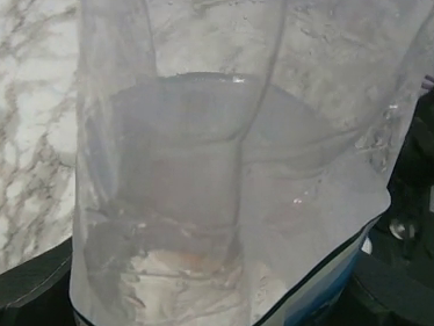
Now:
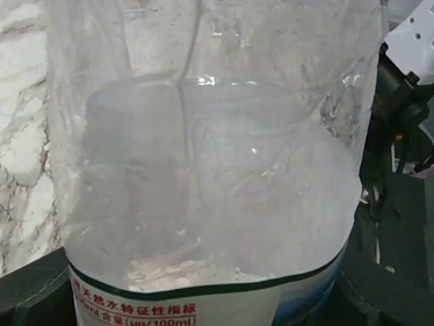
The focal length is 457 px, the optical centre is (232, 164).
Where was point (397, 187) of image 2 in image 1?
[433, 228]
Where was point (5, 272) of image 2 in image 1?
[35, 249]
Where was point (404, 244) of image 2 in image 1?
[433, 286]
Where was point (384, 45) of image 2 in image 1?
out of view
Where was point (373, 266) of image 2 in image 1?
on the gripper
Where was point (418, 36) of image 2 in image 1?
out of view
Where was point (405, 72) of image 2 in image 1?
out of view
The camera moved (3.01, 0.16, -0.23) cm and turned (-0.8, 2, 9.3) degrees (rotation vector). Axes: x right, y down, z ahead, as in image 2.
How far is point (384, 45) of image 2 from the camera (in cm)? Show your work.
Same point in image 1: out of view, so can't triangulate
Depth: about 47.8 cm
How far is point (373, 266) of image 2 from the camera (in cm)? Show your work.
Same point in image 1: it moves with the camera, so can't triangulate
Depth: about 9.7 cm
